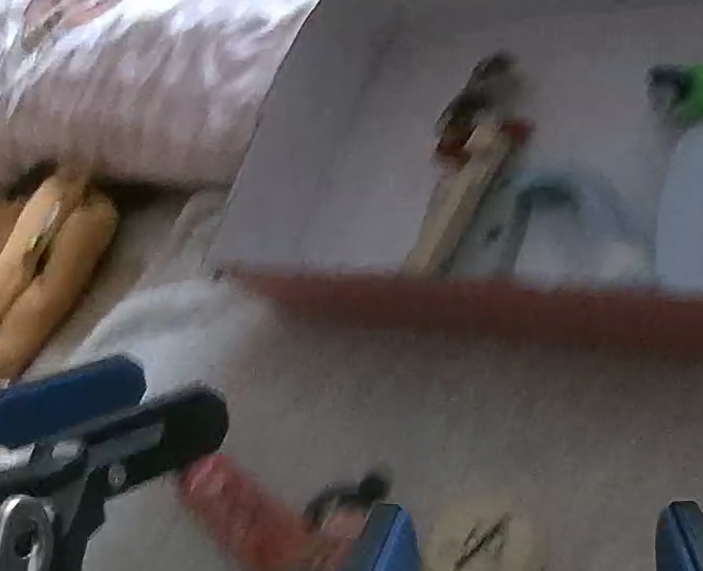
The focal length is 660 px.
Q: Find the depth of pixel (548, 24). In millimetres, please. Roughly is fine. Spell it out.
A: two hundred eighty-two millimetres
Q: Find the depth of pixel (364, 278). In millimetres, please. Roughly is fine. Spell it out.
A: two hundred fifteen millimetres
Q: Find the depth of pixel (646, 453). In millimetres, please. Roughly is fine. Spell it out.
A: one hundred sixty-five millimetres
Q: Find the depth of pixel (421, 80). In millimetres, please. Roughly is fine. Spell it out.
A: three hundred fifteen millimetres
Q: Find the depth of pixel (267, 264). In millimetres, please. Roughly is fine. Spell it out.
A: two hundred ninety-four millimetres
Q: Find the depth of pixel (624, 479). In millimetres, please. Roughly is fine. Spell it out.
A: one hundred sixty-two millimetres
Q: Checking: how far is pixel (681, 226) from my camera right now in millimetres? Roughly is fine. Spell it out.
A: one hundred eighty-nine millimetres
